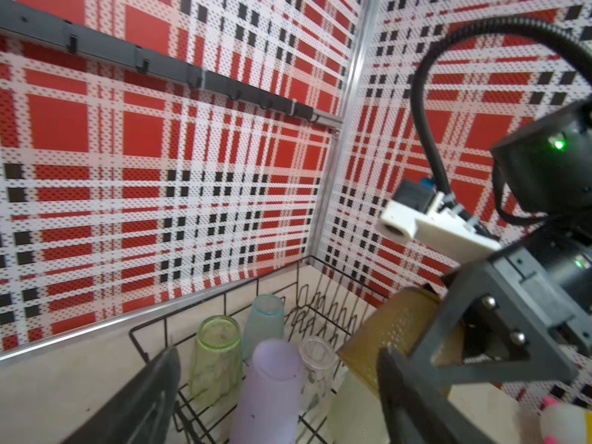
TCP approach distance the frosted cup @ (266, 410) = 9 cm
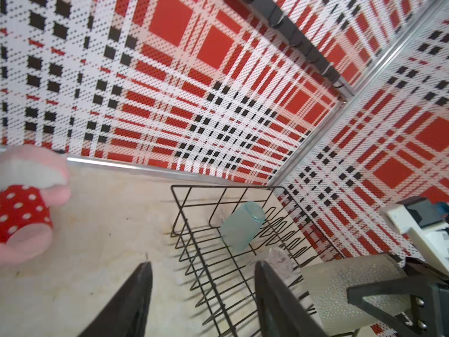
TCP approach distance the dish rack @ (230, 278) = 22 cm
